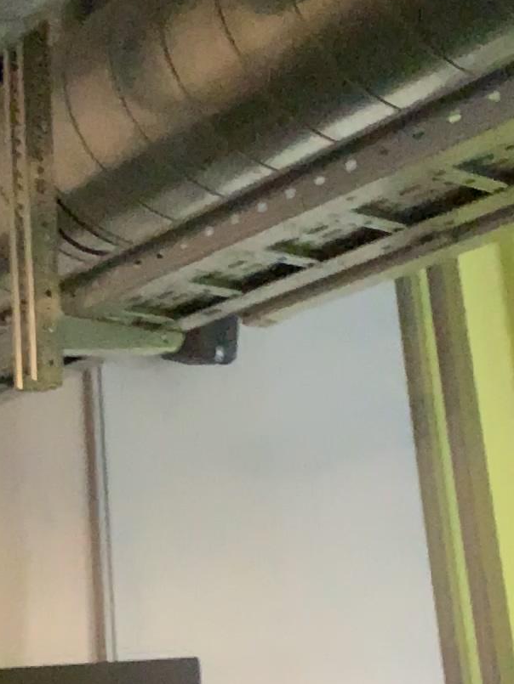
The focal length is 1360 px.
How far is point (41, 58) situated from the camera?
203 cm

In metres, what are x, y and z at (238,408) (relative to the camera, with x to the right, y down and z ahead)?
(-0.05, 0.17, 3.51)

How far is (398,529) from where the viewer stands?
378 centimetres

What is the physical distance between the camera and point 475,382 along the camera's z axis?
2.25 metres

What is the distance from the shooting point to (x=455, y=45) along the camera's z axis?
1621 millimetres

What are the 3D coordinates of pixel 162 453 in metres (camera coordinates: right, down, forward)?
(-0.23, 0.27, 3.29)

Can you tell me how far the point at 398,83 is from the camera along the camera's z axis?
5.50 feet

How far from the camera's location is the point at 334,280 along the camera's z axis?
1.81 m

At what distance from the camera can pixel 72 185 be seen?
200 cm

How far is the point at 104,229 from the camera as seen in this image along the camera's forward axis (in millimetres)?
2135

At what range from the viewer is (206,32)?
1849 mm
